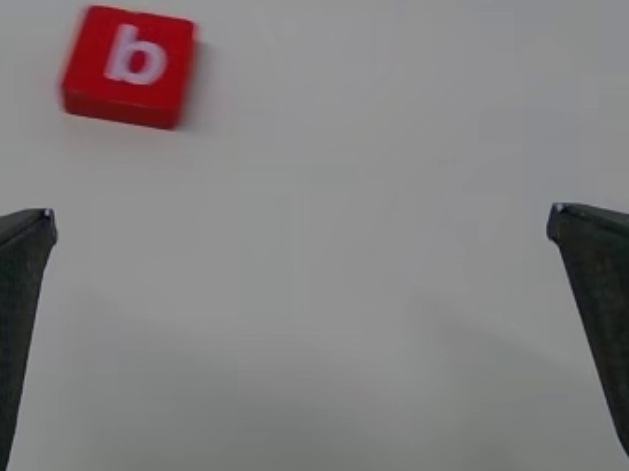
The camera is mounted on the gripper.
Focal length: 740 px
How far is the point at (616, 233) away from the point at (214, 368)?
a) 14 mm b) 133 mm c) 63 mm d) 30 mm
c) 63 mm
which one is more distant the point at (628, 248) or the point at (190, 94)
a) the point at (628, 248) b) the point at (190, 94)
b) the point at (190, 94)
Which is farther out, the point at (29, 92) or the point at (616, 233)?
a) the point at (29, 92) b) the point at (616, 233)
a) the point at (29, 92)
I want to know how far the point at (245, 81) is from the point at (190, 94).
15 mm.
The point at (628, 248) and the point at (29, 92): distance?
a) 228 mm b) 86 mm c) 140 mm
c) 140 mm
Of the two, the point at (214, 368) and the point at (175, 64), which is closest to the camera?
a) the point at (175, 64) b) the point at (214, 368)
b) the point at (214, 368)
